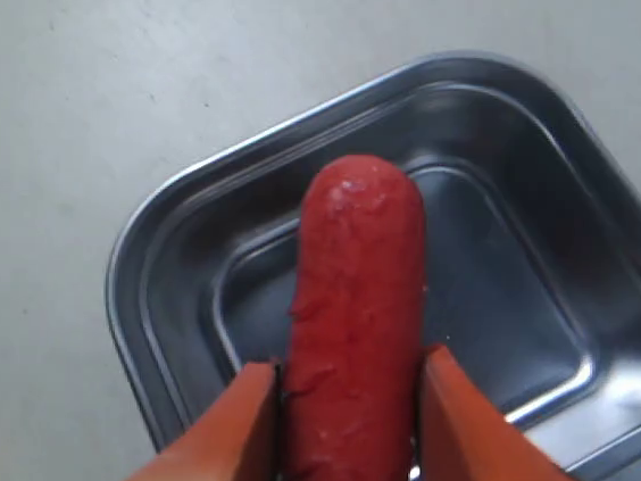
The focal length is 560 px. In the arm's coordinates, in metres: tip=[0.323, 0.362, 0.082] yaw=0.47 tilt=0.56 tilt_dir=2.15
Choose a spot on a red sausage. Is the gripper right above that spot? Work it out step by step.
Red sausage: at (354, 342)
Where the gripper would land: (364, 383)
Error right in the picture ≈ 0.001 m
Error up in the picture ≈ 0.011 m
Picture right, in the arm's axes = (cos(yaw), sin(yaw)) = (cos(0.47), sin(0.47)) = (0.892, 0.453)
Picture up, in the arm's axes = (-sin(yaw), cos(yaw)) = (-0.453, 0.892)
Move = error right * picture right + error up * picture up = 0.001 * (0.892, 0.453) + 0.011 * (-0.453, 0.892) = (-0.004, 0.010) m
New position = tip + move = (0.323, 0.362) + (-0.004, 0.010) = (0.319, 0.372) m
Length of the move = sqrt((-0.004)^2 + 0.010^2) = 0.011 m
Lined up (within 0.02 m)? 0.011 < 0.02, so yes
